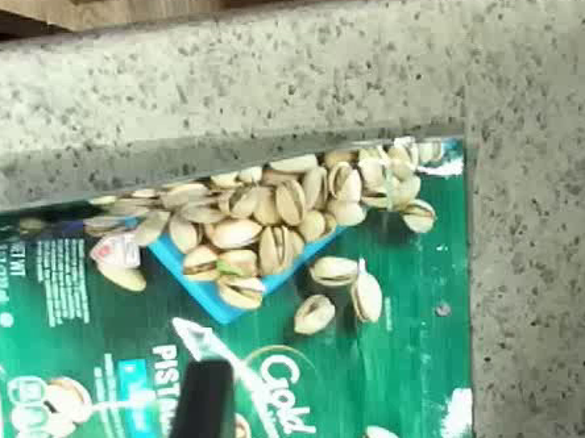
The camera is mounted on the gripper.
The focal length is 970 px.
### Quick one: depth of the green pistachio bag at (381, 343) in centimetres? Answer in JSON.
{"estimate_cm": 40.6}

### What distance separates the spot at pixel (327, 312) from the camera in centimetres? Answer in JSON.
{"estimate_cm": 39.9}

### The spot at pixel (103, 341) is how far from the camera in centimetres? Answer in JSON.
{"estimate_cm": 37.9}

### How much distance lies between the spot at pixel (103, 341) and the green pistachio bag at (381, 343), point to point in centimetres? Answer in JSON.
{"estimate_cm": 11.5}

### how far apart the spot at pixel (337, 211) and the spot at pixel (24, 345)
[centimetres] Answer in JSON.
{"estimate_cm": 13.6}

### What depth would a depth sensor at the camera report for the spot at pixel (337, 211) in centimetres? Answer in JSON.
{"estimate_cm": 40.1}

